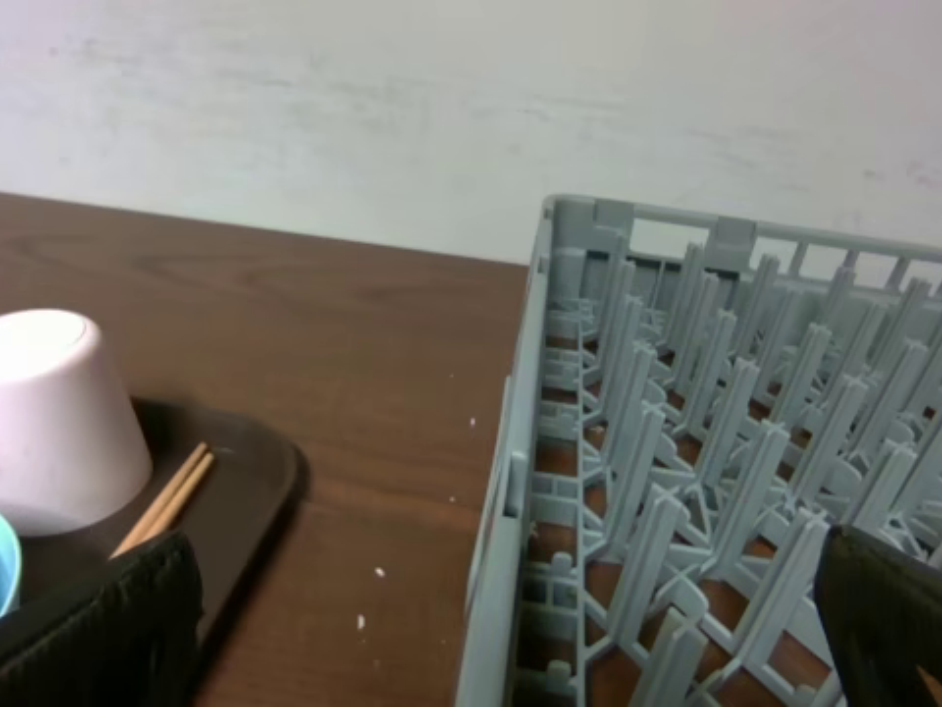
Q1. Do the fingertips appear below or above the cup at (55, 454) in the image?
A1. below

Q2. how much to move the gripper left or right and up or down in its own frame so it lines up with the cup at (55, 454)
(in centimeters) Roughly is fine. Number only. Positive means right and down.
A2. -19, 8

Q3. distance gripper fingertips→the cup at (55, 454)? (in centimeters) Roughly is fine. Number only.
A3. 26

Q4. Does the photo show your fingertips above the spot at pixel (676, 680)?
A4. yes

